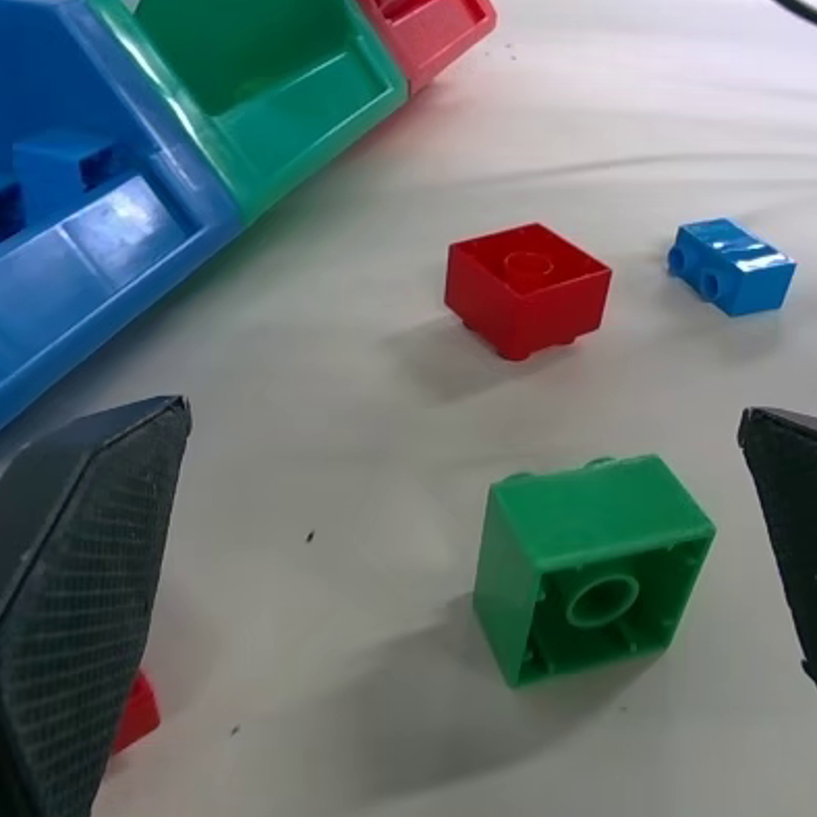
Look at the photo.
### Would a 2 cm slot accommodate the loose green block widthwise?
No

